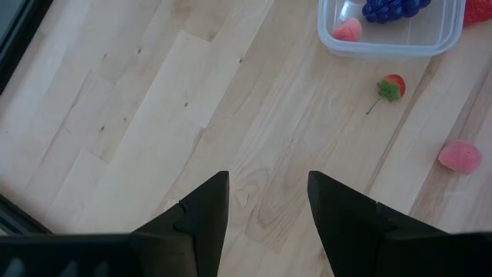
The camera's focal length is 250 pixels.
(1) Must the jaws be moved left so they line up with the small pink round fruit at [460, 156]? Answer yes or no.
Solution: No
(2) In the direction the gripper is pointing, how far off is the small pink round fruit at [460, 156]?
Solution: 11.5 centimetres
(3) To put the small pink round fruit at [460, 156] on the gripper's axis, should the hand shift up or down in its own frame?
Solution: Down
